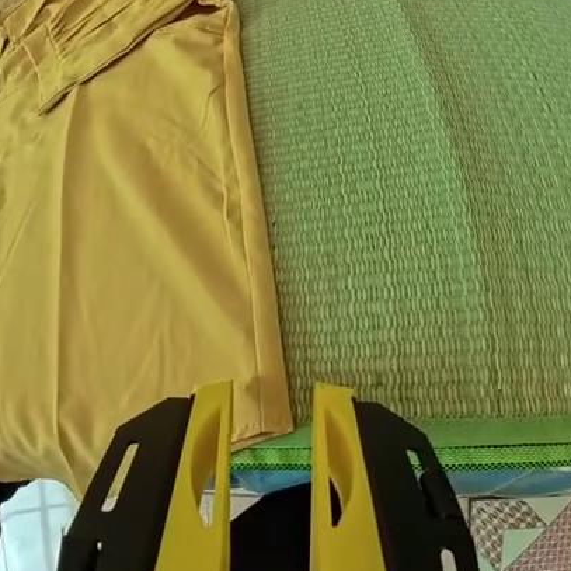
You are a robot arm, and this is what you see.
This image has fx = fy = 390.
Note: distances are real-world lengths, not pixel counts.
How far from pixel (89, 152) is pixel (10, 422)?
roughly 29.2 cm
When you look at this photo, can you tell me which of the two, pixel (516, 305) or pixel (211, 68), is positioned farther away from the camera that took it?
pixel (211, 68)
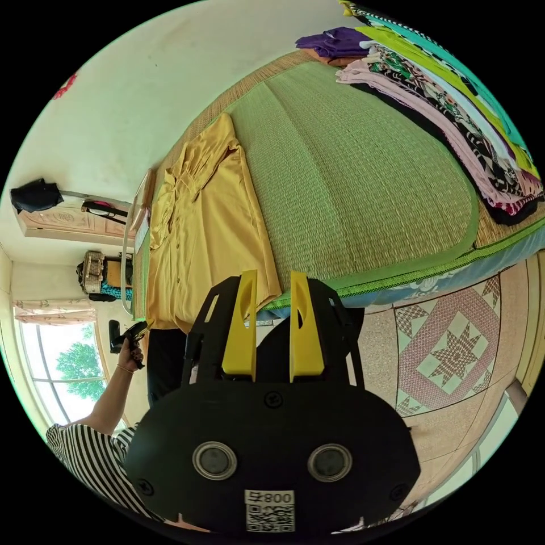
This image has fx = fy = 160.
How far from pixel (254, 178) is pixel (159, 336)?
roughly 75.8 cm
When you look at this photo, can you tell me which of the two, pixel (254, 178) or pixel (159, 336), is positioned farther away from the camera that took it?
pixel (159, 336)
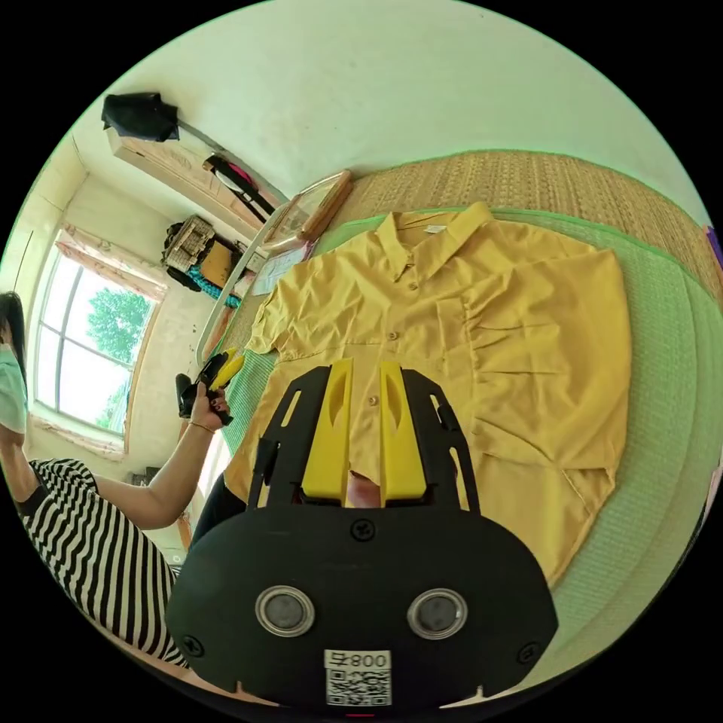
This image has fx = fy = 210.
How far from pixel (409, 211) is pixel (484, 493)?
roughly 68.9 cm
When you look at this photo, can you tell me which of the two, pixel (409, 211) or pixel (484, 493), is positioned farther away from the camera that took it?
pixel (409, 211)
